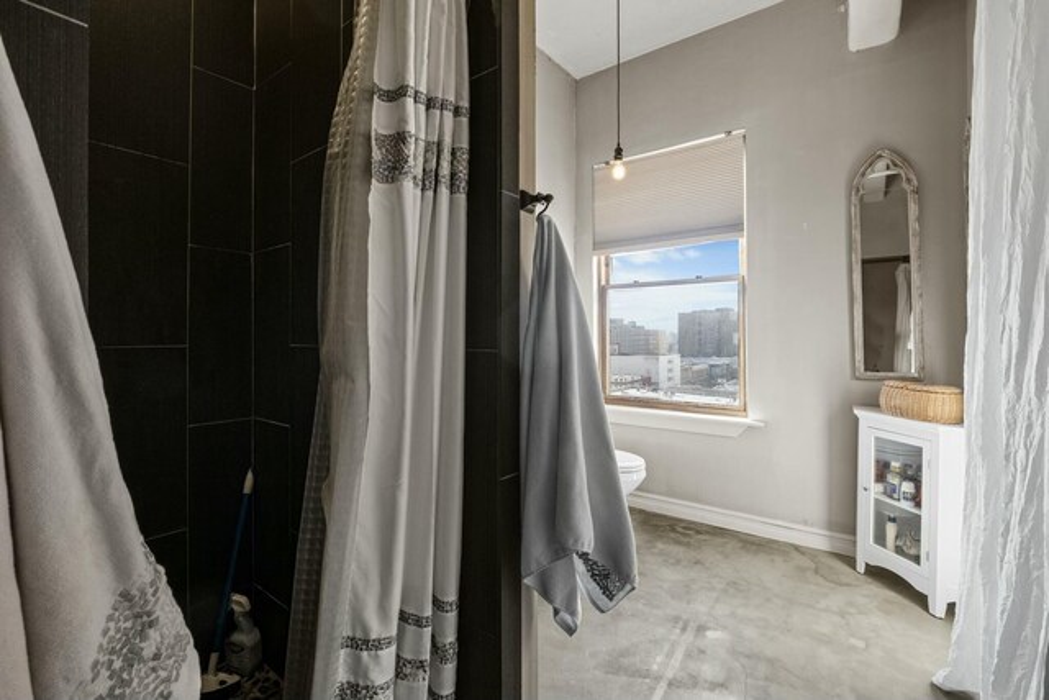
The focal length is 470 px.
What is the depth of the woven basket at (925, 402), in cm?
196.7
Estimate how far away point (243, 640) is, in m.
1.314
